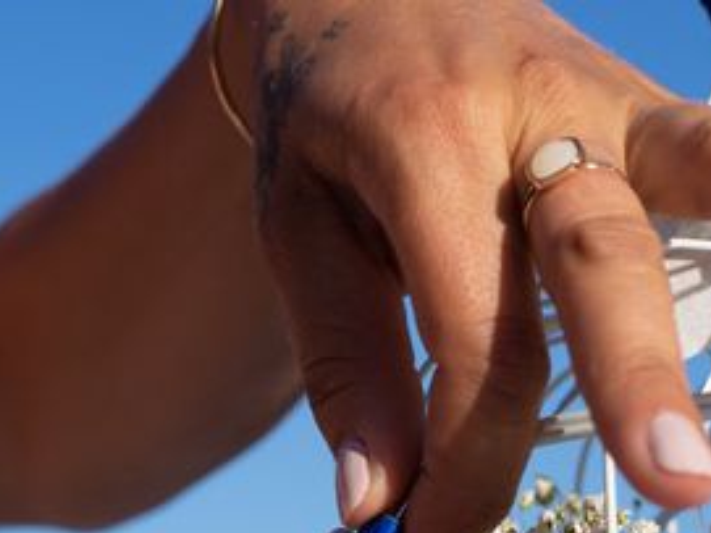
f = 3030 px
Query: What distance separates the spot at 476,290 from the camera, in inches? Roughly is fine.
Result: 27 in.
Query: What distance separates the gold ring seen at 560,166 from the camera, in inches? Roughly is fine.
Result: 27 in.
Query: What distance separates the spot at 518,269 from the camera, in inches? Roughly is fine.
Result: 27 in.
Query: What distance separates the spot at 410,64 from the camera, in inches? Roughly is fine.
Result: 28 in.
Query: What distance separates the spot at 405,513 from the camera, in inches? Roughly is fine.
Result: 28 in.
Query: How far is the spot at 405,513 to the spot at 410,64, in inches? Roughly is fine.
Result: 4 in.
